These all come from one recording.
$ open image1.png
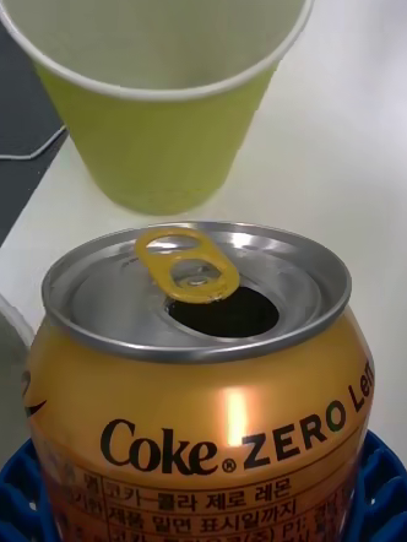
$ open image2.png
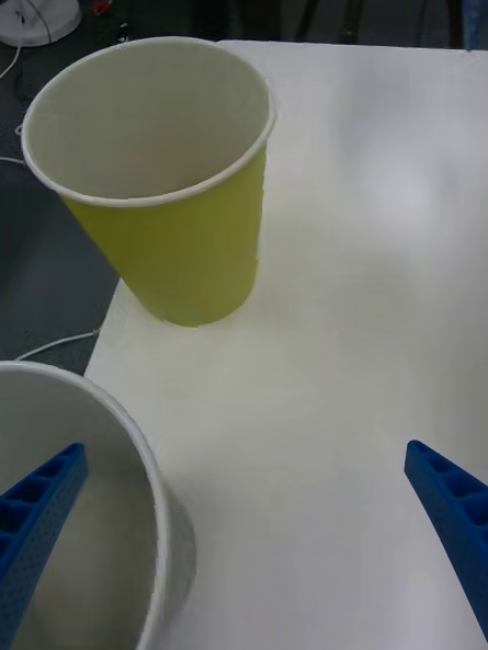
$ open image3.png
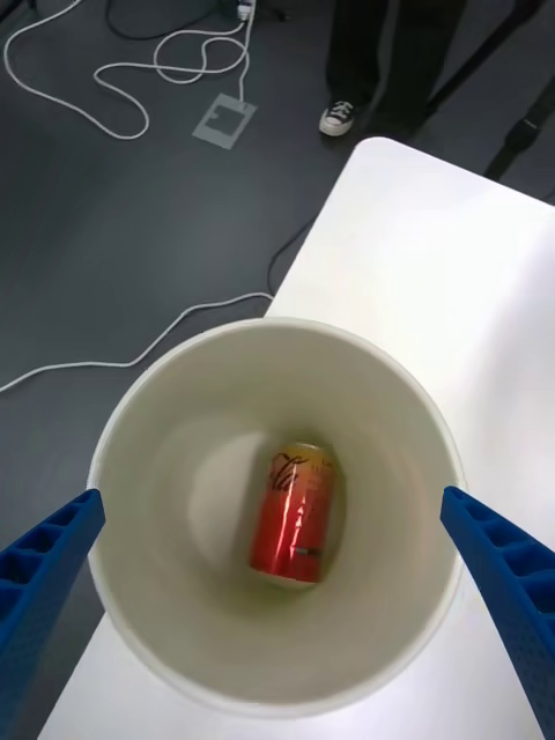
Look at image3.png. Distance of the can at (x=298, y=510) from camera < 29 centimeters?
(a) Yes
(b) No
b
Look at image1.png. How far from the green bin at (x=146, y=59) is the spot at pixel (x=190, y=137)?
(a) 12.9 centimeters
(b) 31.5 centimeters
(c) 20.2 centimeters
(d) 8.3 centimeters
c
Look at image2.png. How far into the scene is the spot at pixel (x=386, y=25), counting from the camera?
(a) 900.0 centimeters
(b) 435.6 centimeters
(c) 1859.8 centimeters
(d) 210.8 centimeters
d
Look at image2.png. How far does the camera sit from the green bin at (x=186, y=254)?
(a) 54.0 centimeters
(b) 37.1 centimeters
b
